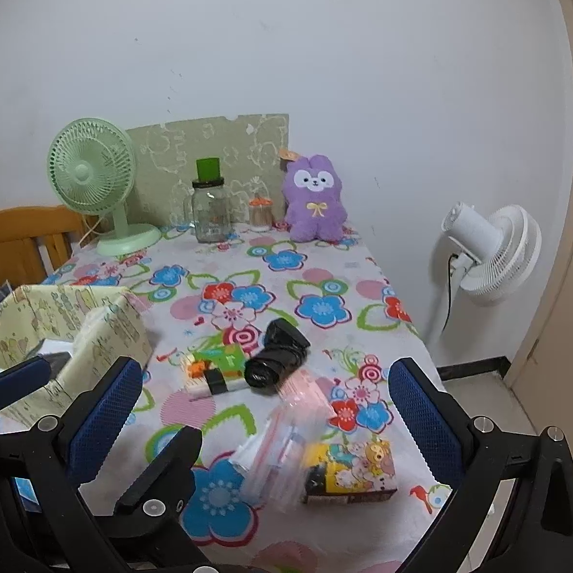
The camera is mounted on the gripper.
To make the sushi-like toy located at (214, 374)'s bounding box enclose the purple plush bunny located at (316, 200) as well, do you extend it on the left or right side?

Right

Were the photo printed and hung upside down on a wall, which of the sushi-like toy located at (214, 374) or the purple plush bunny located at (316, 200) would be seen nearer the ceiling?

The sushi-like toy

If this picture were rotated 90 degrees counterclockwise, which of the purple plush bunny located at (316, 200) or the sushi-like toy located at (214, 374) would be further left?

The purple plush bunny

In image pixels, stepping by dx = x of the purple plush bunny located at (316, 200) minus x of the sushi-like toy located at (214, 374) moves you which way, right or left?

Right

Assuming the sushi-like toy located at (214, 374) and the purple plush bunny located at (316, 200) were identical in real size, which would cover fewer pixels, the purple plush bunny located at (316, 200) or the sushi-like toy located at (214, 374)?

The purple plush bunny

